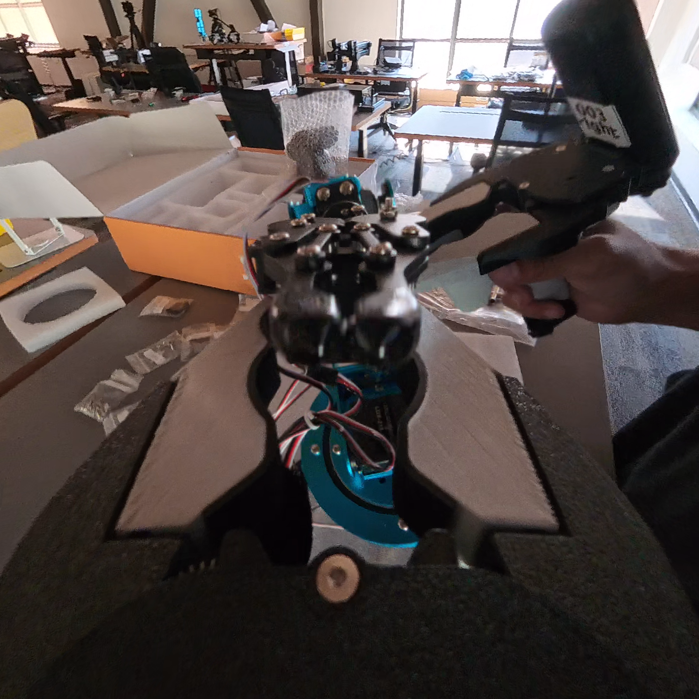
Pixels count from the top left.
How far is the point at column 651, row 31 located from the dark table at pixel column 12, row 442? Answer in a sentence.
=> My estimate is 245.0 inches.
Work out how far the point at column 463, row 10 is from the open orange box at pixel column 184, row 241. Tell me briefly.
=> Just about 236.0 inches.
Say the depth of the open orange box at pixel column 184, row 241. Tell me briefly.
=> Maybe 19.2 inches.
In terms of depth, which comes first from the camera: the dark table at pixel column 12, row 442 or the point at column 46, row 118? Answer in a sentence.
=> The dark table at pixel column 12, row 442 is nearer the lens.
